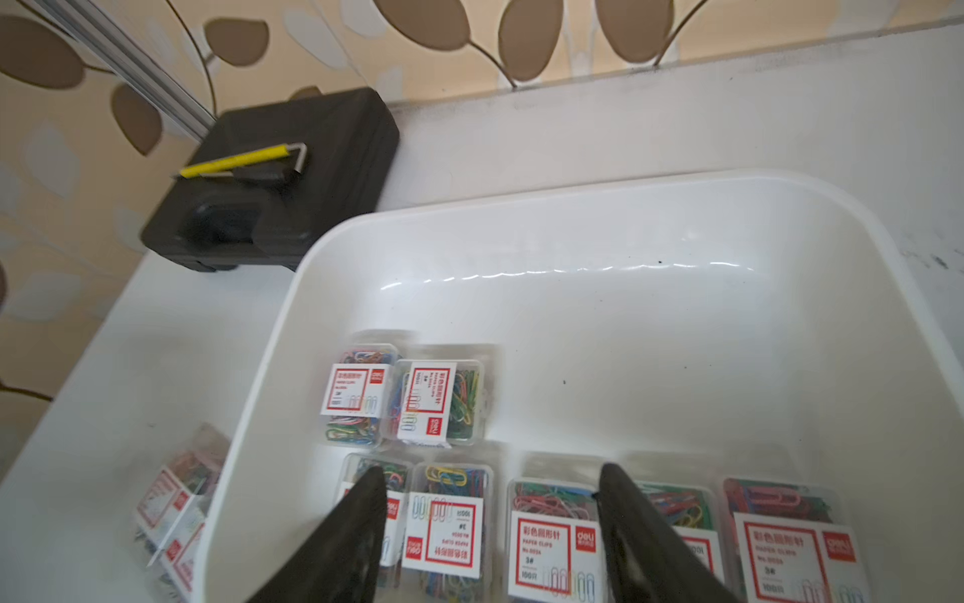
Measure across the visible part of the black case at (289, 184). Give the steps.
Physical size ~ 25.4 cm
Endpoints: (158, 207), (388, 168)
Apparent size = sqrt((388 - 158)**2 + (207 - 168)**2) = 233 px
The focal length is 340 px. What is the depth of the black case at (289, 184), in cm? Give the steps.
Depth = focal length * physical size / apparent size = 340 * 25.4 / 233 = 37.1 cm
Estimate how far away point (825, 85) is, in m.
0.295
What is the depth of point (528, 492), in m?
0.202
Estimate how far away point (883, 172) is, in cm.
24.9
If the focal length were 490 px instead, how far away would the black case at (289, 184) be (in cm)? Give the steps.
Depth = focal length * physical size / apparent size = 490 * 25.4 / 233 = 53.4 cm
